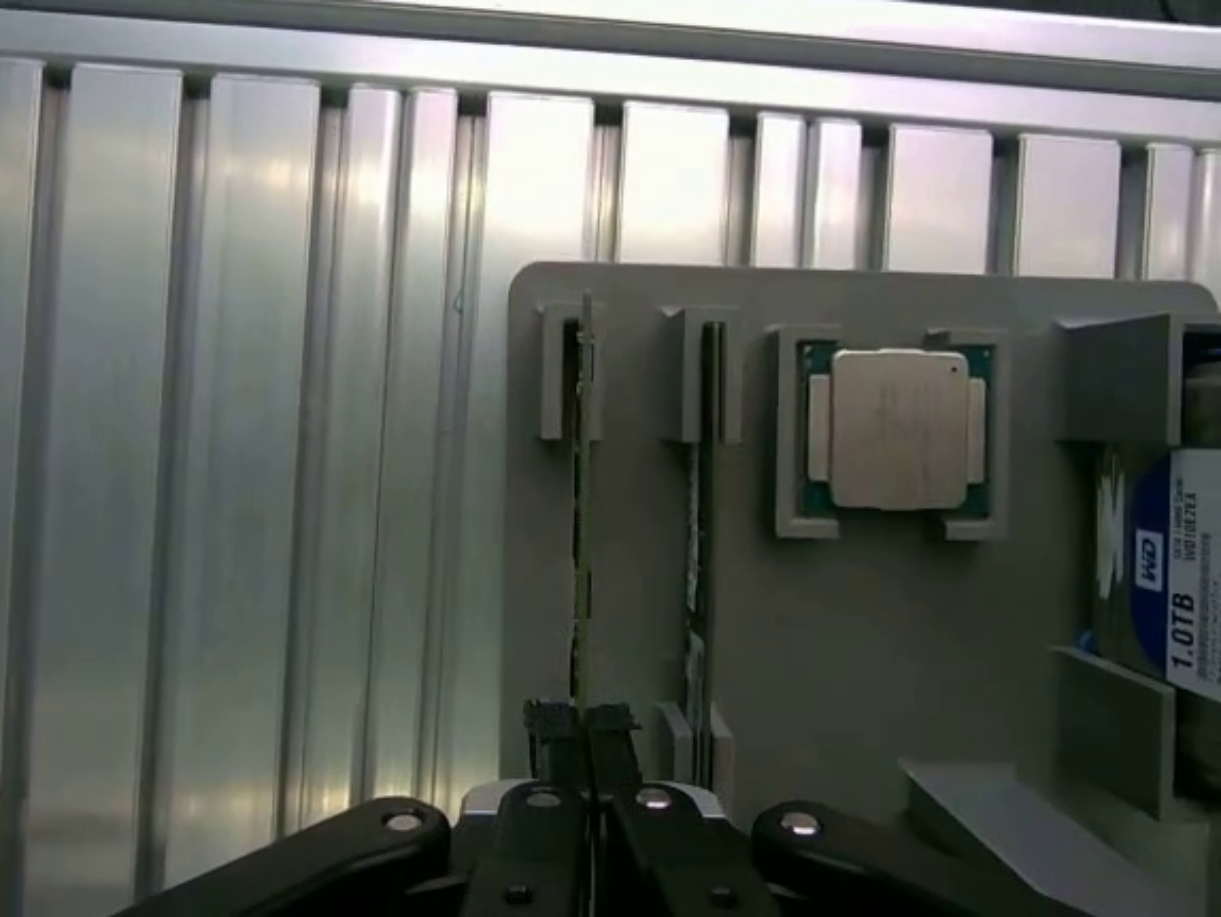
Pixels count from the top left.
Operator: Give the depth of the square silver-lidded processor seen at (902, 418) relative to the camera. Answer in inches.
Robot: 8.9 in
Operator: Quick check: the square silver-lidded processor seen at (902, 418) wider than 0.9 in?
Robot: yes
